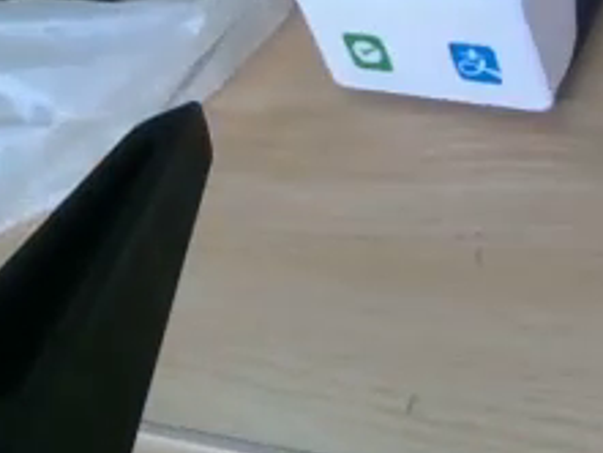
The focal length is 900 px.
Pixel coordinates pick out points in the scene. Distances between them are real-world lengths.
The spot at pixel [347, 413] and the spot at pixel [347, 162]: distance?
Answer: In the real scene, the spot at pixel [347, 413] and the spot at pixel [347, 162] are separated by 0.10 m, point to point.
